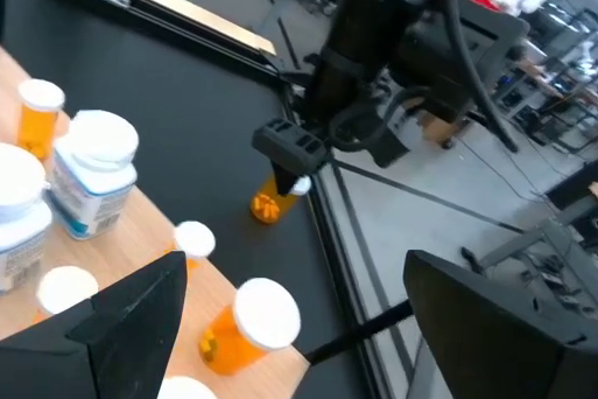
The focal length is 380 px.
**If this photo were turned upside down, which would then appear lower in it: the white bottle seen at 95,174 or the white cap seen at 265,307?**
The white bottle.

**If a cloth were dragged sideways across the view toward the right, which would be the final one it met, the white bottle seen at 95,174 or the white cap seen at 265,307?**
The white cap.

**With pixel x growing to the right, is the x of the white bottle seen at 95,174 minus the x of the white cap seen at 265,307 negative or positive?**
Negative.

